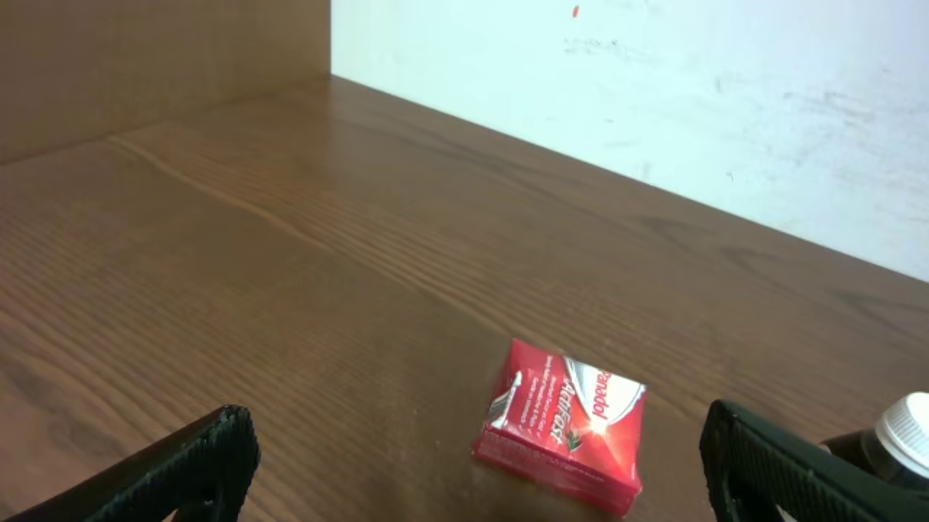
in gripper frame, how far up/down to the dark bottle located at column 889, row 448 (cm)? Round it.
Down 8 centimeters

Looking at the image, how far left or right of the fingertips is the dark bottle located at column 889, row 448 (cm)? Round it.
Right 17 centimeters

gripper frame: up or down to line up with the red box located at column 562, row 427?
Down

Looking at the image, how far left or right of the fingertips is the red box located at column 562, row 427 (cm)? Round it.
Right 5 centimeters

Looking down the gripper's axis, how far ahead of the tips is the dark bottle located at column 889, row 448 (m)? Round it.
0.07 meters

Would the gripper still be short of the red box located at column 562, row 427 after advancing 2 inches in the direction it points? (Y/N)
Y

